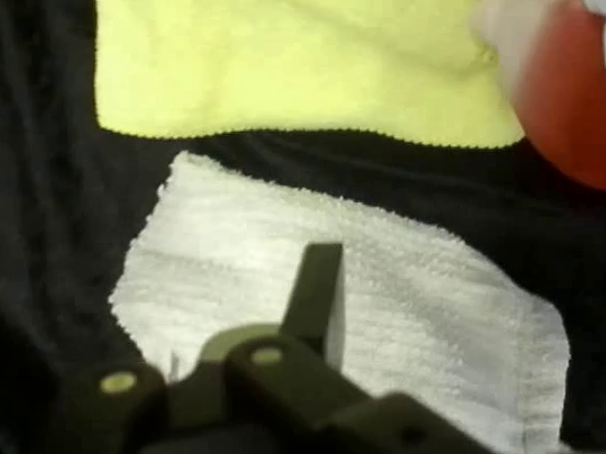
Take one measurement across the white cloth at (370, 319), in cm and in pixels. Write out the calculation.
Real span ≈ 14.9 cm
Opposite edges: (130, 249), (565, 377)
Span in pixels = √((565 − 130)² + (377 − 249)²) = 453 px
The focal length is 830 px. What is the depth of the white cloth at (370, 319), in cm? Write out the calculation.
Distance = focal length × real span ÷ span in pixels = 830 × 14.9 ÷ 453 = 27.3 cm
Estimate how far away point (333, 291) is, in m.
0.14
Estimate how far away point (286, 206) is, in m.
0.27
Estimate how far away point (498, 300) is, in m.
0.28
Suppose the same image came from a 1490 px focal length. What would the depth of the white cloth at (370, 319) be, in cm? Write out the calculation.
Distance = focal length × real span ÷ span in pixels = 1490 × 14.9 ÷ 453 = 49.0 cm
